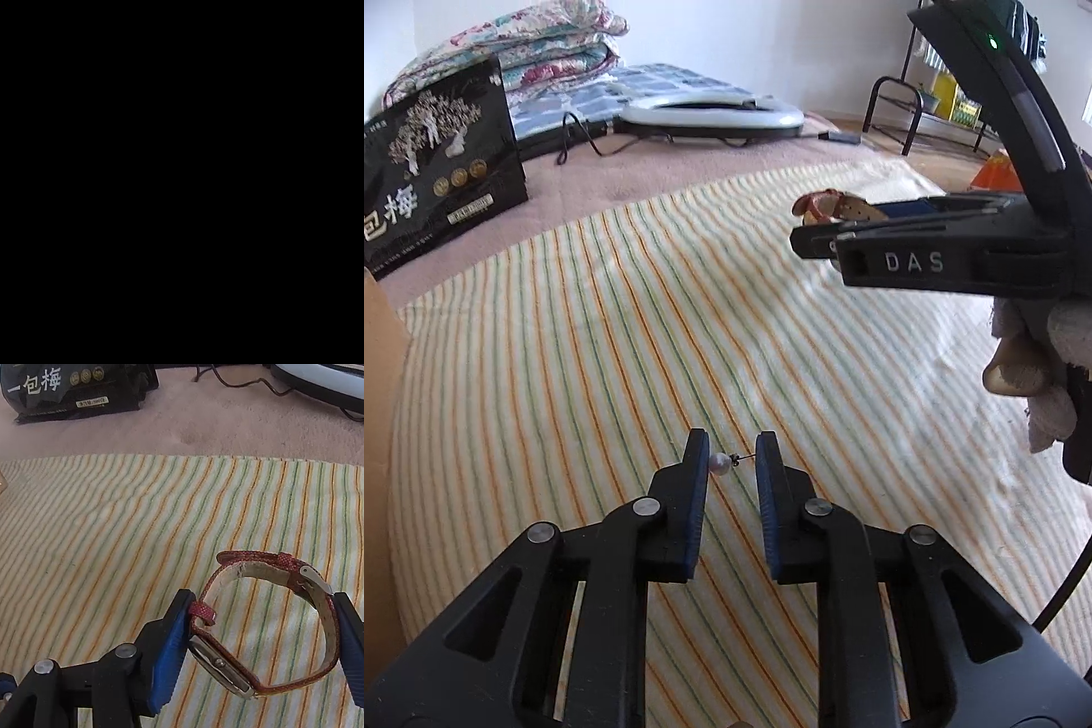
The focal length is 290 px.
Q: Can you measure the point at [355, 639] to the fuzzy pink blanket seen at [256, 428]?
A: Roughly 0.215m.
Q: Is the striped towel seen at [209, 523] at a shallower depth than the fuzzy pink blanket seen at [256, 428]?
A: Yep.
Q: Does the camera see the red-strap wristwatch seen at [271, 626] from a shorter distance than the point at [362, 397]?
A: Yep.
